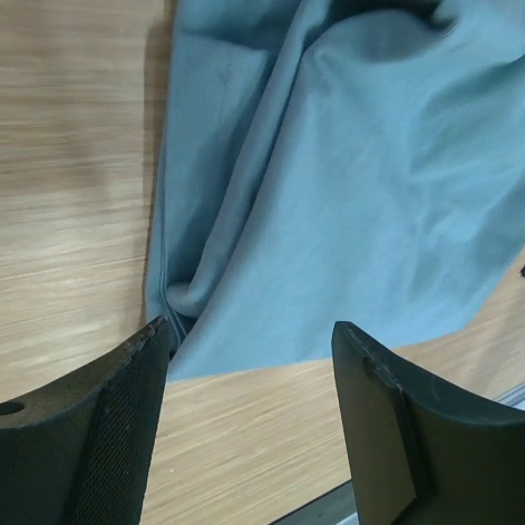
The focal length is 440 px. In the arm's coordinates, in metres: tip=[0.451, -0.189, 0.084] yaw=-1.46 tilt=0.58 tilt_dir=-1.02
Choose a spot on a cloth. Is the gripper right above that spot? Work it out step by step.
Cloth: pixel (368, 155)
Spot straight below the gripper: (182, 238)
Error right in the picture ≈ 0.089 m
Error up in the picture ≈ 0.025 m
Picture right, in the arm's axes = (cos(yaw), sin(yaw)) = (cos(-1.46), sin(-1.46)) = (0.111, -0.994)
Picture up, in the arm's axes = (-sin(yaw), cos(yaw)) = (0.994, 0.111)
Move = error right * picture right + error up * picture up = 0.089 * (0.111, -0.994) + 0.025 * (0.994, 0.111) = (0.035, -0.086) m
Goal = tip + move = (0.451, -0.189) + (0.035, -0.086) = (0.486, -0.275) m
Length of the move = sqrt(0.035^2 + (-0.086)^2) = 0.093 m
Lined up (within 0.02 m)? 0.093 >= 0.02, so no
